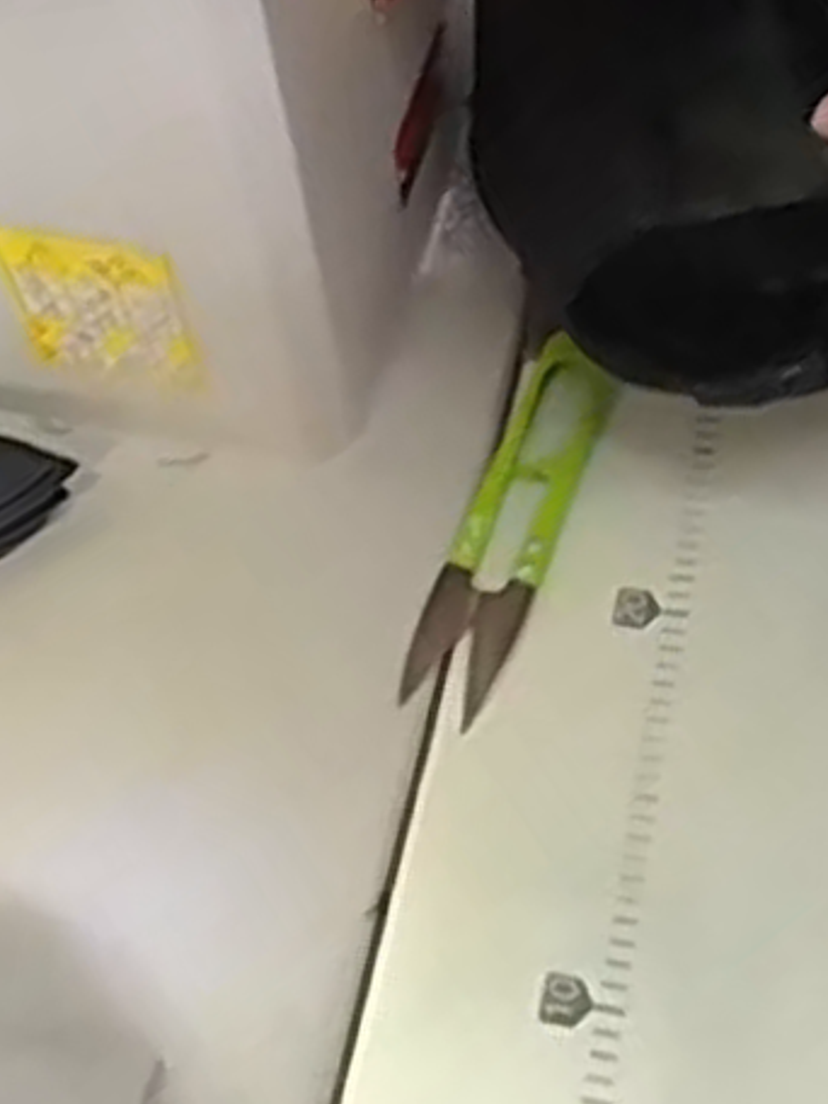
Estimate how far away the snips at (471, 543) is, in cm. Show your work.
Edges: (557, 331), (402, 703)
Real size ~ 10.9 cm
Apparent size = sqrt((557 - 402)**2 + (703 - 331)**2) = 403 px
Focal length ~ 1700 px
Distance from the camera = focal length * real size / apparent size = 1700 * 10.9 / 403 = 46.0 cm
